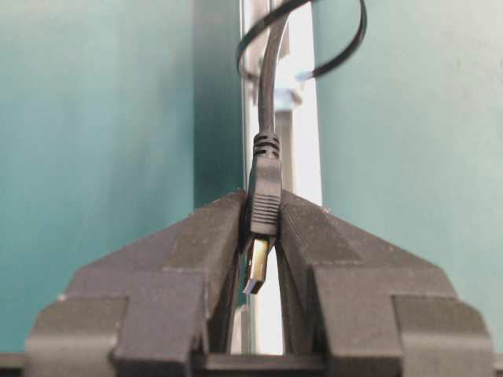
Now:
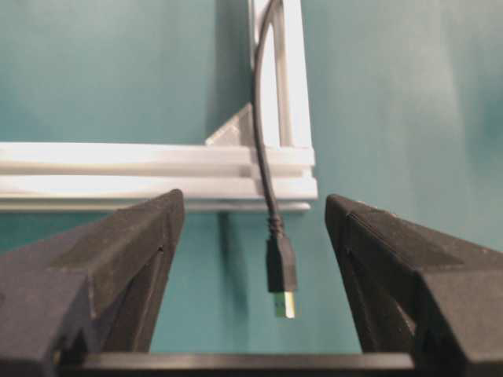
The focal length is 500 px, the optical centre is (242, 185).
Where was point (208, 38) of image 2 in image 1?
[180, 168]
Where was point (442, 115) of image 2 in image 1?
out of view
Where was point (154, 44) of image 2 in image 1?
[98, 182]
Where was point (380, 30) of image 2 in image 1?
[435, 140]
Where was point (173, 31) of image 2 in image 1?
[127, 160]
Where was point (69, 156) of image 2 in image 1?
out of view
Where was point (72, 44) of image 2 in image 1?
out of view
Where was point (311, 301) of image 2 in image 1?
out of view
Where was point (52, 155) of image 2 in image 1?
out of view
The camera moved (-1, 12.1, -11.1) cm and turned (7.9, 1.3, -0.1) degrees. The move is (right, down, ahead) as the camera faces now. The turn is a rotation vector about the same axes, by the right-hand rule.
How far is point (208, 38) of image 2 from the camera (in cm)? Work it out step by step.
In image 1: (180, 168)
Lens distortion: small
With the camera's turn undone = (180, 168) rotated by (-7.9, -1.3, 0.1) degrees = (168, 237)
Shift in y = 237 − 38 = 199 px
Pixels from centre = 237 − 185 = 52 px
Depth = (focal length × move down − pixels from centre × move ahead) ÷ shift = (500 × 12.1 − 52 × (-11.1)) ÷ 199 = (6050 − (-577.2)) ÷ 199 = 6627.2 ÷ 199 = 33.3 cm
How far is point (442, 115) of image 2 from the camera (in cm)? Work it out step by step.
In image 1: out of view, so can't triangulate
Depth by eye ≈ 33.2 cm
